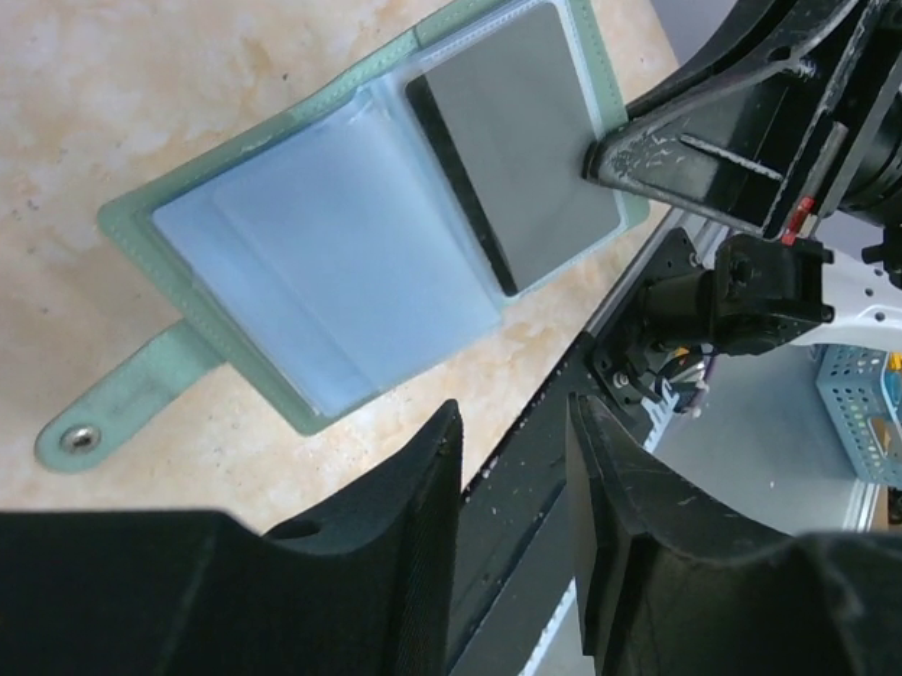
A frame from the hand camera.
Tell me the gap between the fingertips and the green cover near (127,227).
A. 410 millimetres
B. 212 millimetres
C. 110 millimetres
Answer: C
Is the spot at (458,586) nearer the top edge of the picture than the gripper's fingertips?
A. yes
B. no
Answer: B
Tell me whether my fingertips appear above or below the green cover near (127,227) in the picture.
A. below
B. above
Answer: A
